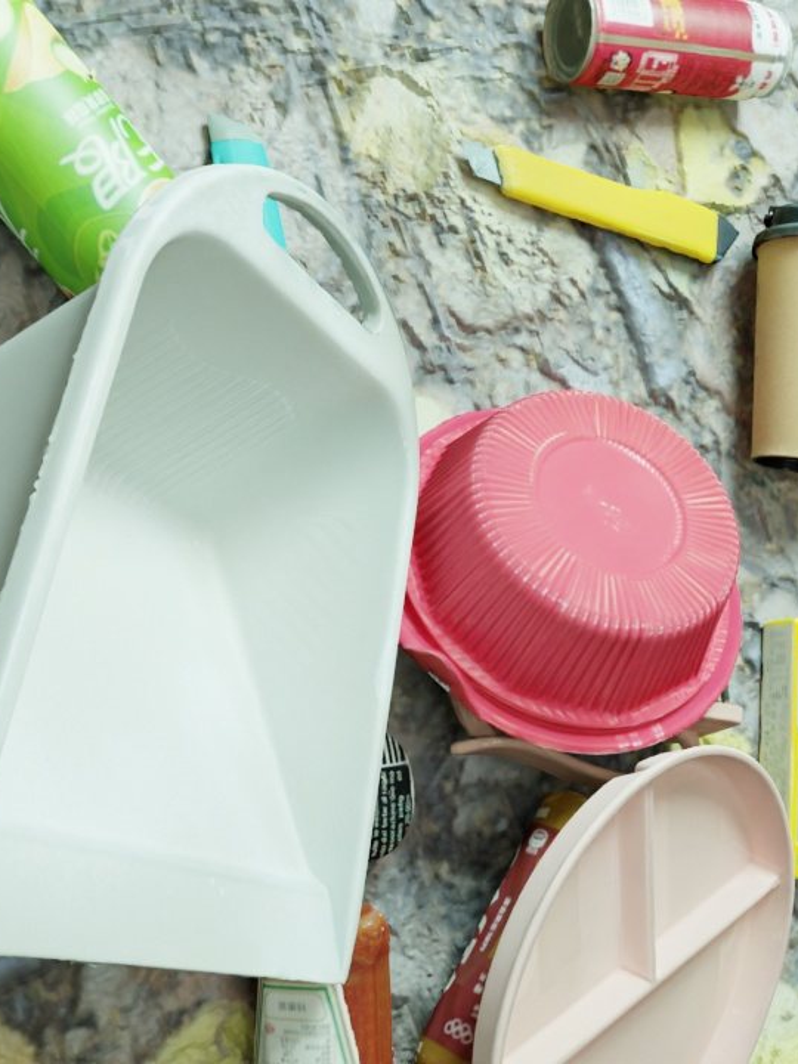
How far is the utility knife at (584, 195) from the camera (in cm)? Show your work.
Edge pixels: (462, 151), (733, 243)
Actual size parallel to the image plane ≈ 15.4 cm
Size in the image = √((733 − 462)² + (243 − 151)²) = 286 px
Focal length ≈ 1360 px
Depth = focal length × actual size / size in the image = 1360 × 15.4 / 286 = 73.2 cm
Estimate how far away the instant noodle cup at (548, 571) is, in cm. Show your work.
Edge pixels: (573, 390), (576, 755)
Actual size parallel to the image plane ≈ 17.0 cm
Size in the image = √((576 − 573)² + (755 − 390)²) = 365 px
Depth = focal length × actual size / size in the image = 1360 × 17.0 / 365 = 63.3 cm
